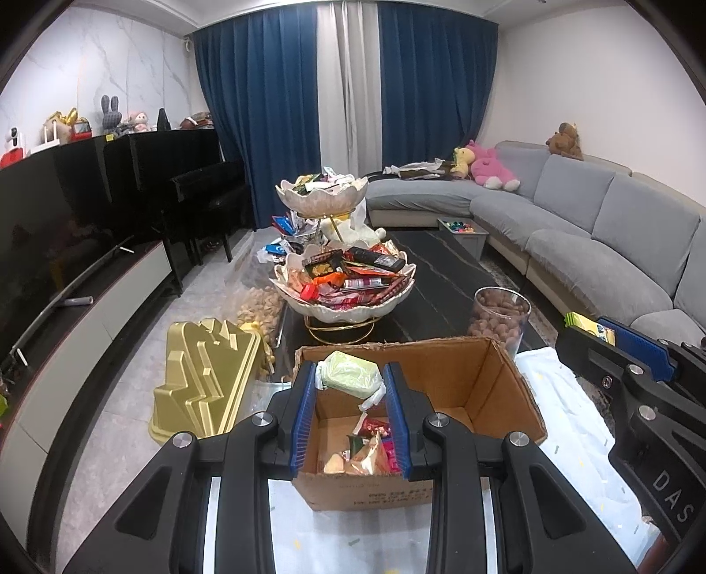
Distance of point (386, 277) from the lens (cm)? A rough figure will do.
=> 49 centimetres.
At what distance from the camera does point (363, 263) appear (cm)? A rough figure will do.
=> 57 centimetres or so.
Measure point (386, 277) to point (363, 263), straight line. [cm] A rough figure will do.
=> Straight line: 9 centimetres.
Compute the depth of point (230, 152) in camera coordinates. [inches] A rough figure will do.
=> The camera is 86 inches from point (230, 152).
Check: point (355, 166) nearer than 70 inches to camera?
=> no
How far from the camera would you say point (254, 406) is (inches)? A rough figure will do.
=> Approximately 14 inches.
